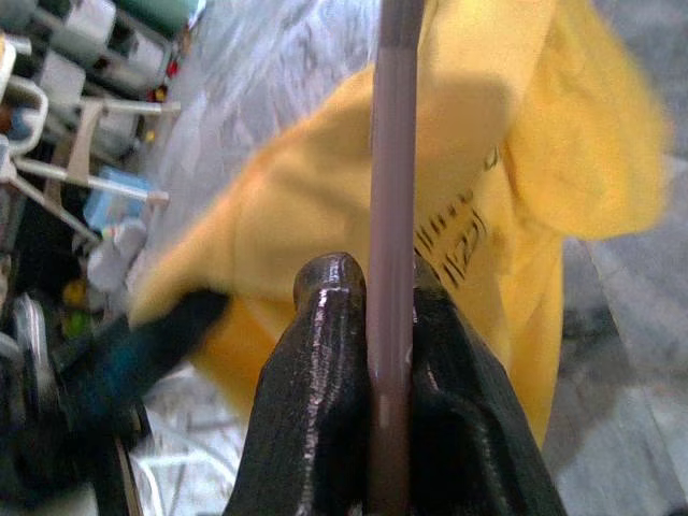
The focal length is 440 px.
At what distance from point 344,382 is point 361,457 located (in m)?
0.01

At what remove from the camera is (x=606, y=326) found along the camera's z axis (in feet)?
2.34

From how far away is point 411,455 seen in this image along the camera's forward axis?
0.06 meters

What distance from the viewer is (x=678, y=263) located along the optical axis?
677 millimetres

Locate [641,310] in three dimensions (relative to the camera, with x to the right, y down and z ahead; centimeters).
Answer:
(47.4, 8.6, 69.1)

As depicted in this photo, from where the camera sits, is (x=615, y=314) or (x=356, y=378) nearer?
(x=356, y=378)

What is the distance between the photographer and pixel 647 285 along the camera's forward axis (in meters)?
0.69

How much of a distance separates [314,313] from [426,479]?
28mm

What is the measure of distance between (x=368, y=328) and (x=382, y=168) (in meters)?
0.03

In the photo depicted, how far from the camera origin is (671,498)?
61.3 centimetres

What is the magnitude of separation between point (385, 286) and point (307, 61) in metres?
1.50

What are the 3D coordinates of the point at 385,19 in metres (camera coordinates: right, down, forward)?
(0.007, -0.039, 0.072)

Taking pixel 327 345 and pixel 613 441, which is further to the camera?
pixel 613 441

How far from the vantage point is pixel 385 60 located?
0.07 m

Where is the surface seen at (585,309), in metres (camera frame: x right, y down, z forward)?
(0.411, 0.091, 0.739)

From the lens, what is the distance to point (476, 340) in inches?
2.59

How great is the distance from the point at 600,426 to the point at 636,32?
740 mm

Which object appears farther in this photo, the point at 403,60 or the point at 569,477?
the point at 569,477

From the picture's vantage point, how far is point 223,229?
0.15 metres

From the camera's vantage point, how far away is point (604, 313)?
0.72 meters

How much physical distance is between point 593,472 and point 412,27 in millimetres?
801
